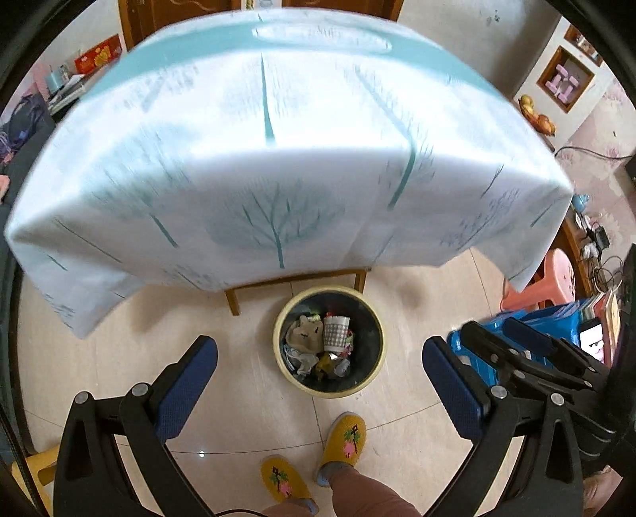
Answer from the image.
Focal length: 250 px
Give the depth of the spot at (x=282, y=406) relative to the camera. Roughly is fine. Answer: 63 centimeters
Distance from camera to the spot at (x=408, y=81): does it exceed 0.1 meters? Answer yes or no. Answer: Yes
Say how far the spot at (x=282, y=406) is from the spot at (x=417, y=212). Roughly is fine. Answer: 66 centimeters
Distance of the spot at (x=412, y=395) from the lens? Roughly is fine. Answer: 69 centimeters
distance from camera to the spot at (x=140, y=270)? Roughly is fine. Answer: 19 centimeters
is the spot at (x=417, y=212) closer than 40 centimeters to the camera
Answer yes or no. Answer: Yes
